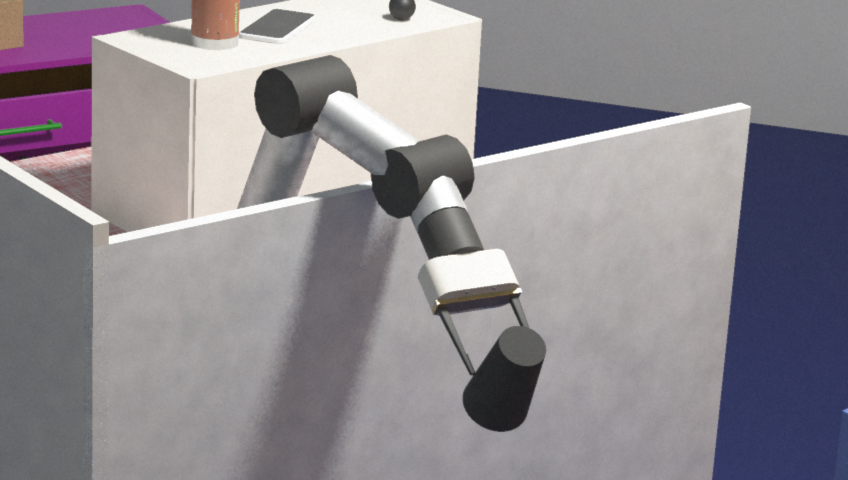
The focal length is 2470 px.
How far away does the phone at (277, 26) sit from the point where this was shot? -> 3.49m from the camera.
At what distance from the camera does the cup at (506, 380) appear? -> Around 2.69m.
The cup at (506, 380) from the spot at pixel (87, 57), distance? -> approx 2.23m
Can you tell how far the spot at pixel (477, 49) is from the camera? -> 3.61m, roughly.
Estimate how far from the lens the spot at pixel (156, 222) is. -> The spot at pixel (156, 222) sits about 3.40m away.
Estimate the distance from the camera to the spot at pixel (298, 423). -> The depth is 2.96m.
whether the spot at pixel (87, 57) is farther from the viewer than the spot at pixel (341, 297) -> Yes.
